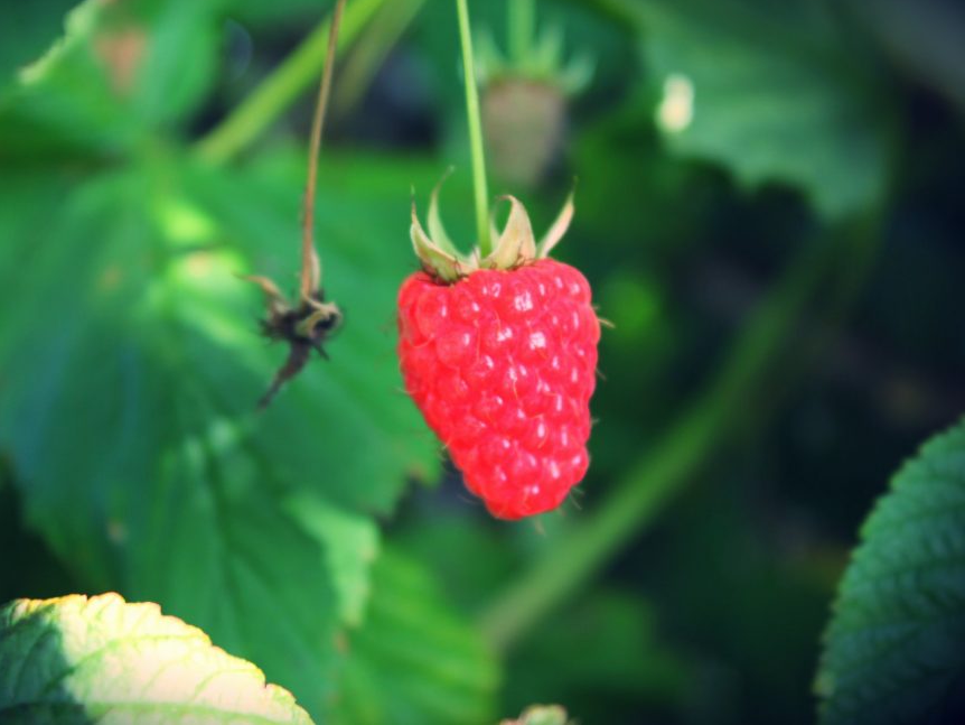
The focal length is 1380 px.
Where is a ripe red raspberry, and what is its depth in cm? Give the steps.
Pixel: (505, 378)
Endpoints: (478, 269), (537, 513)
Apparent size = sqrt((537 - 478)**2 + (513 - 269)**2) = 251 px
Actual size ~ 2.2 cm
Distance from the camera = focal length * actual size / apparent size = 1380 * 2.2 / 251 = 12.1 cm
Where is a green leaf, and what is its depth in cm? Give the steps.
Pixel: (414, 656)
Endpoints: (378, 561), (440, 724)
Apparent size = sqrt((440 - 378)**2 + (724 - 561)**2) = 174 px
Actual size ~ 2.4 cm
Distance from the camera = focal length * actual size / apparent size = 1380 * 2.4 / 174 = 19.0 cm
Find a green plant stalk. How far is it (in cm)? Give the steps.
Pixel: (687, 434)
Endpoints: (498, 647), (880, 220)
Apparent size = sqrt((880 - 498)**2 + (647 - 220)**2) = 573 px
Actual size ~ 8.6 cm
Distance from the camera = focal length * actual size / apparent size = 1380 * 8.6 / 573 = 20.7 cm
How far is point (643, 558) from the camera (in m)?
0.240
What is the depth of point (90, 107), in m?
0.187
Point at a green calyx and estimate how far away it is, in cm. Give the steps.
Pixel: (502, 242)
Endpoints: (413, 248), (567, 232)
Apparent size = sqrt((567 - 413)**2 + (248 - 232)**2) = 155 px
Actual size ~ 1.4 cm
Distance from the camera = focal length * actual size / apparent size = 1380 * 1.4 / 155 = 12.5 cm
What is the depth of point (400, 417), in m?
0.165
